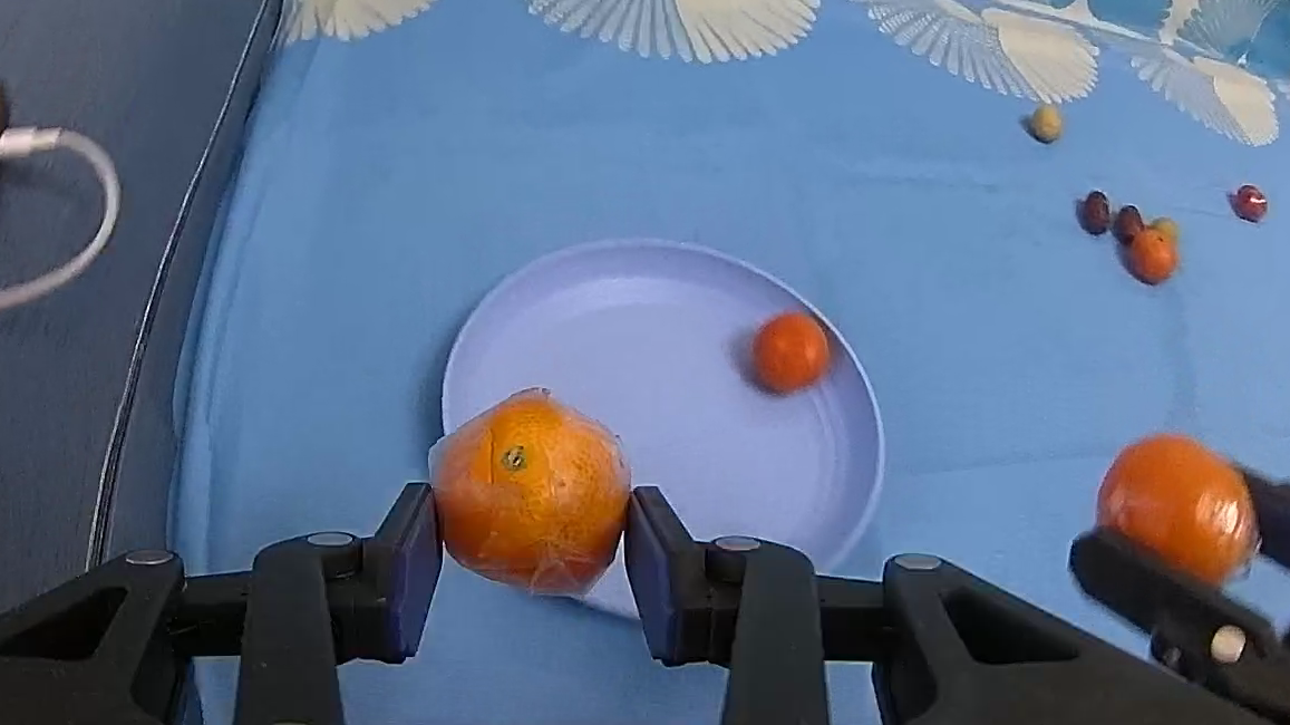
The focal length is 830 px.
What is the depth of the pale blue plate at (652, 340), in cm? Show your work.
Real span ≈ 20.5 cm
Opposite edges: (480, 300), (883, 466)
Apparent span = √((883 − 480)² + (466 − 300)²) = 436 px
Depth = focal length × real span / apparent span = 830 × 20.5 / 436 = 39.0 cm
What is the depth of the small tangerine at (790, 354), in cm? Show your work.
Real span ≈ 3.9 cm
Opposite edges: (783, 312), (797, 391)
Apparent span = √((797 − 783)² + (391 − 312)²) = 80 px
Depth = focal length × real span / apparent span = 830 × 3.9 / 80 = 40.5 cm
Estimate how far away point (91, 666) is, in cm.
6.6
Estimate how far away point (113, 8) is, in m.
0.358
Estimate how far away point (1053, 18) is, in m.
0.695
